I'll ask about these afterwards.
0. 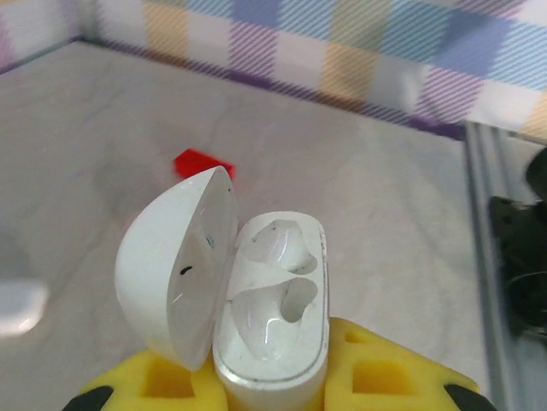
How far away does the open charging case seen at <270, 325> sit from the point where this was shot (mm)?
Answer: 70
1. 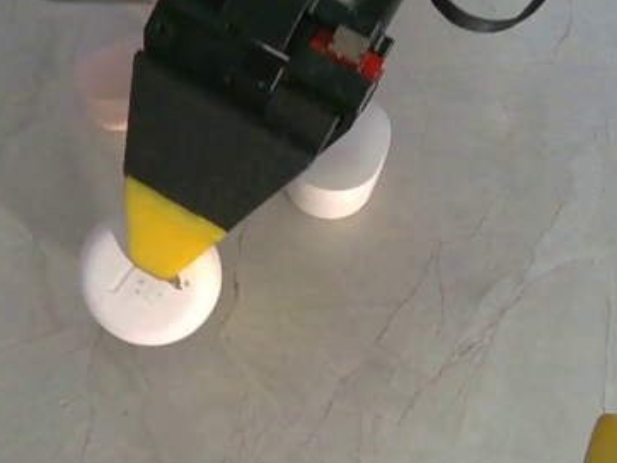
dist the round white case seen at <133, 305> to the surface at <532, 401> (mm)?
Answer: 148
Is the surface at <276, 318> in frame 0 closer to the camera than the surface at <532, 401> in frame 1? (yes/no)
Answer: yes
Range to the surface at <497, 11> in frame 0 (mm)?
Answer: 541
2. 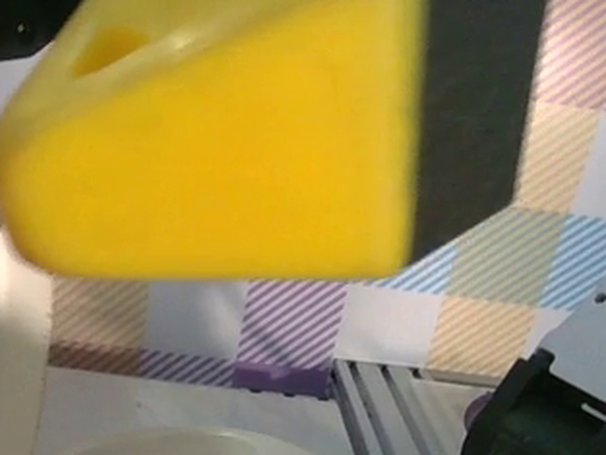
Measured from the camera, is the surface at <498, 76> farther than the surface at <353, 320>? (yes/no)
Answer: no
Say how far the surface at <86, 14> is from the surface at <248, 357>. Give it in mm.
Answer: 648
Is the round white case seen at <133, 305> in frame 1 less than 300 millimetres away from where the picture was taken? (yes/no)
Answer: yes
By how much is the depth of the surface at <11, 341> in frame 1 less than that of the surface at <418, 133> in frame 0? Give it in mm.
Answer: 348
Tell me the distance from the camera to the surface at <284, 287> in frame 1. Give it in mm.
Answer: 274
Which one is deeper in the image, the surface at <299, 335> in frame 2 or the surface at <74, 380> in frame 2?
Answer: surface at <299, 335> in frame 2
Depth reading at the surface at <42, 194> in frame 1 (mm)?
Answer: 291
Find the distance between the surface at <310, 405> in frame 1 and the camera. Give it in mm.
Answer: 245
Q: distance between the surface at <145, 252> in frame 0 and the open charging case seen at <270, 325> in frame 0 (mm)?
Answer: 26
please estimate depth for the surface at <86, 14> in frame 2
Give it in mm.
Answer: 64
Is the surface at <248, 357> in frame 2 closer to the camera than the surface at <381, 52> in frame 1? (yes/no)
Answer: no
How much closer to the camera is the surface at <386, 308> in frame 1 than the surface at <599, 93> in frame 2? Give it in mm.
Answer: 403
